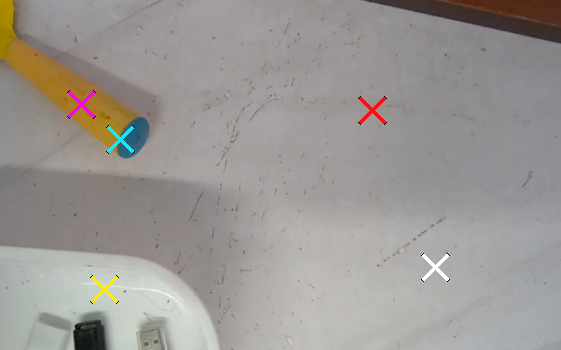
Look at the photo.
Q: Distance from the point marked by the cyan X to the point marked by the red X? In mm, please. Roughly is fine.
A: I'd say 161 millimeters.
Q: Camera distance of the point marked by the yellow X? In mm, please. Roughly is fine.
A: I'd estimate 235 millimeters.
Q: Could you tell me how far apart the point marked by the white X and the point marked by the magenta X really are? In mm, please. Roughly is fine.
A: approx 237 millimeters
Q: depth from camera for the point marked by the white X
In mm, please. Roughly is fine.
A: About 259 millimeters from the camera.
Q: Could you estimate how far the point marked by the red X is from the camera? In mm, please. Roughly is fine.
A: Looks like 277 millimeters.
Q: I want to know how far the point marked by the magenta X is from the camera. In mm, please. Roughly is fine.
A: Its depth is about 231 millimeters.
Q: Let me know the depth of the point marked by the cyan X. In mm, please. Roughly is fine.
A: Around 224 millimeters.
